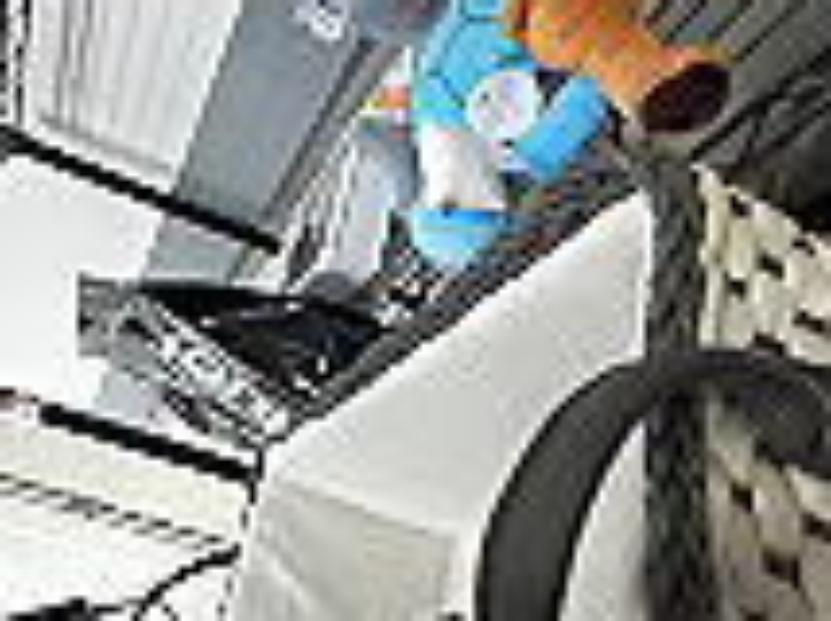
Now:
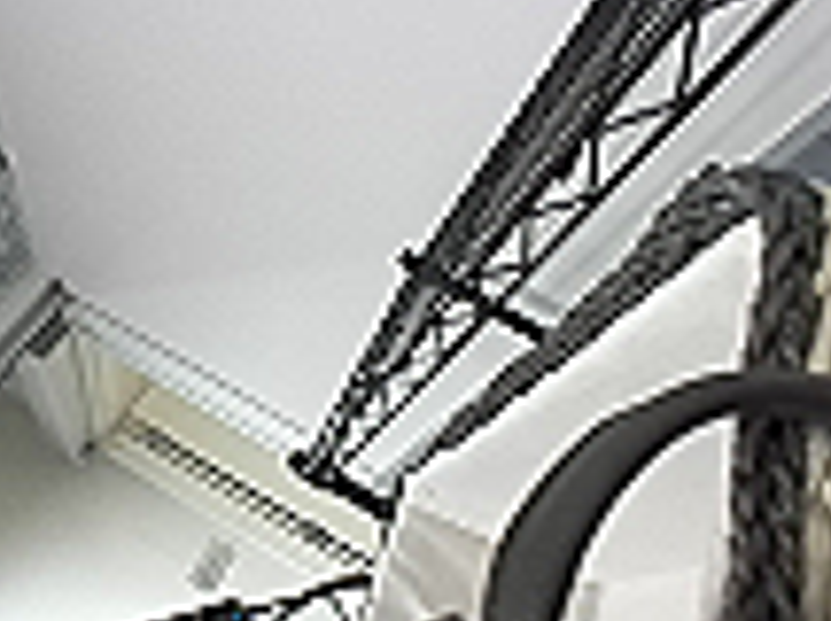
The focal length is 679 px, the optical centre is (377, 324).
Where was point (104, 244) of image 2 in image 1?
out of view
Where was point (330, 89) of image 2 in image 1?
out of view
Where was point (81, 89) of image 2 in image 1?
out of view
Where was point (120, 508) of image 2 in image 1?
out of view
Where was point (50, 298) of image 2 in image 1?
out of view
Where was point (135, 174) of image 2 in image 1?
out of view
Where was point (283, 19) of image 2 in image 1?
out of view
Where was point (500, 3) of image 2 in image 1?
out of view
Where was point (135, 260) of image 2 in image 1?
out of view
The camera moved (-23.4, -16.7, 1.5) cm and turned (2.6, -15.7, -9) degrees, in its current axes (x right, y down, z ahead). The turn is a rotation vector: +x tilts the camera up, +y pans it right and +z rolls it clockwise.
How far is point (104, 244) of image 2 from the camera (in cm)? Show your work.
Same point in image 1: out of view, so can't triangulate
Depth by eye: about 134.6 cm
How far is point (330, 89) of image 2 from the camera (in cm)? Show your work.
Same point in image 1: out of view, so can't triangulate
Depth by eye: about 80.1 cm
